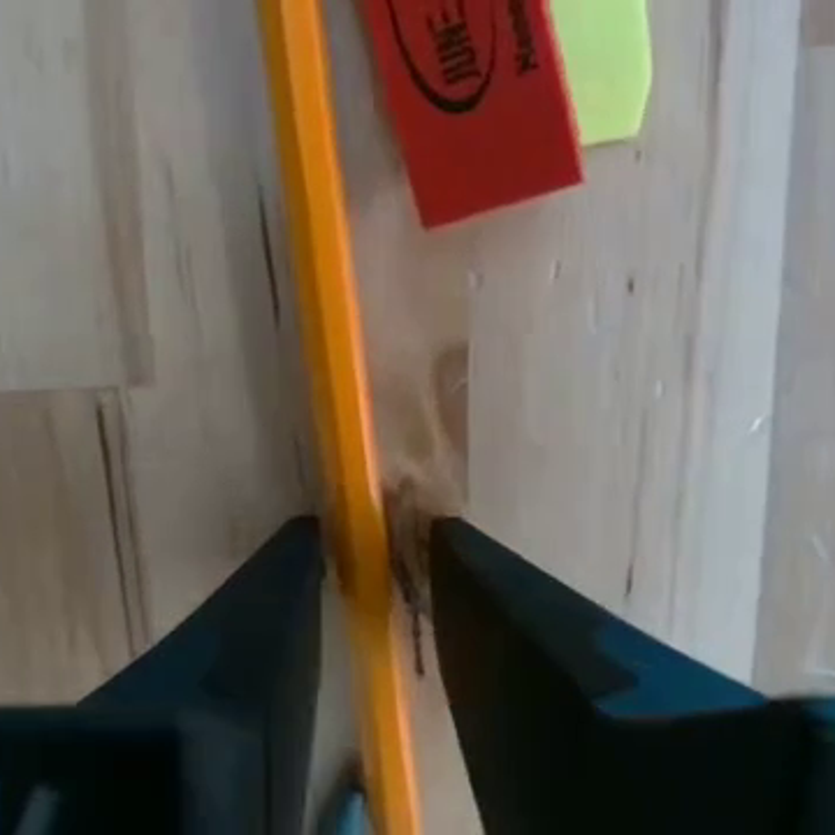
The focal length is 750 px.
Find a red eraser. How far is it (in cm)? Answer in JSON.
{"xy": [467, 54], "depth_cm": 8.6}
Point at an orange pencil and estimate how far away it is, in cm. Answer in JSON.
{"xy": [362, 509], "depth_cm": 9.8}
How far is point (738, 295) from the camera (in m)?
0.098
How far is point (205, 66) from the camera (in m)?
0.091
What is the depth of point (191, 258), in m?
0.095
